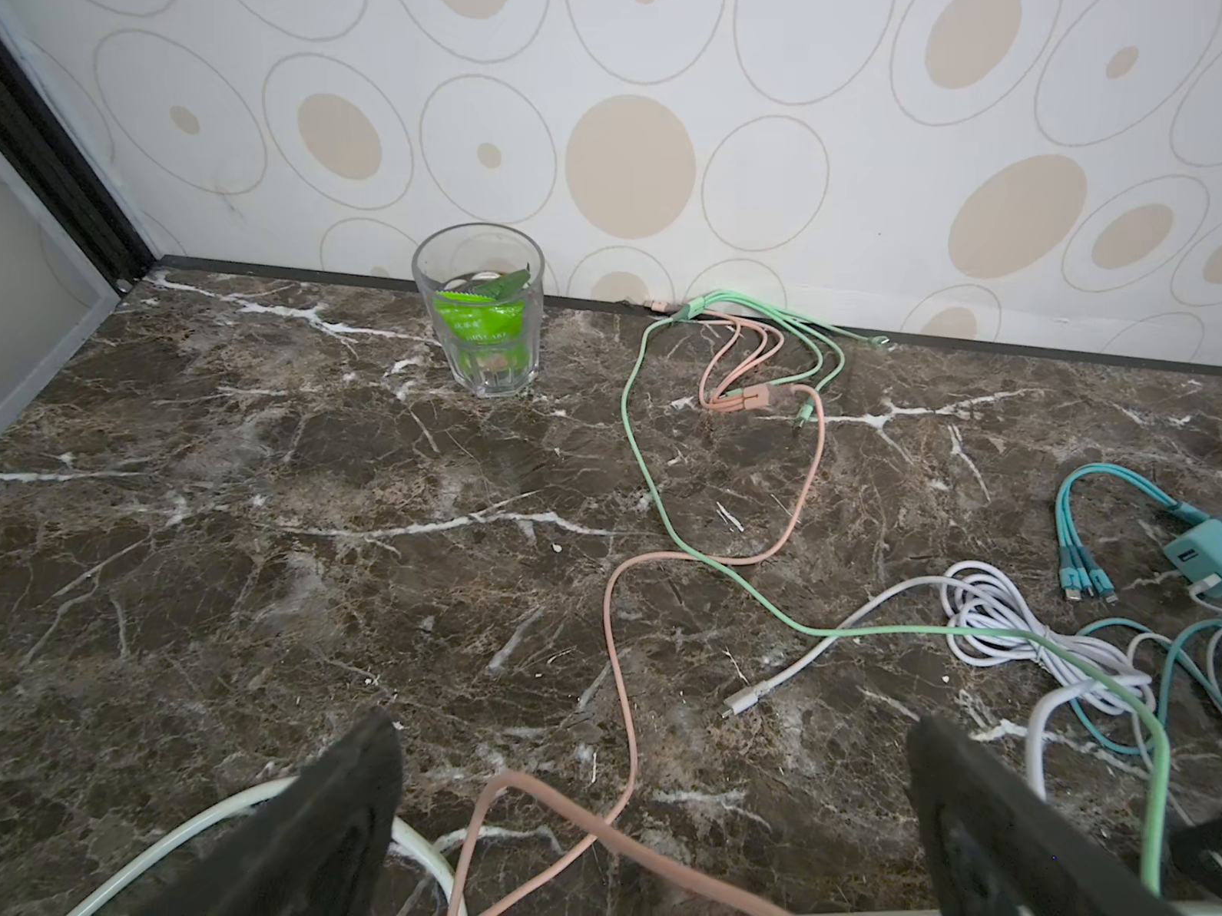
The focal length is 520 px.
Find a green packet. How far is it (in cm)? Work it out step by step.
Location: (484, 322)
Edges: (446, 323), (524, 301)
Size in the image = sqrt((524 - 446)^2 + (323 - 301)^2) = 81 px
Physical size ≈ 5.3 cm
Distance = focal length * physical size / size in the image = 520 * 5.3 / 81 = 34.0 cm
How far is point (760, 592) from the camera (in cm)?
32.9
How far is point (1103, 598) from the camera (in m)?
0.36
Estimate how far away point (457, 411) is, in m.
0.38
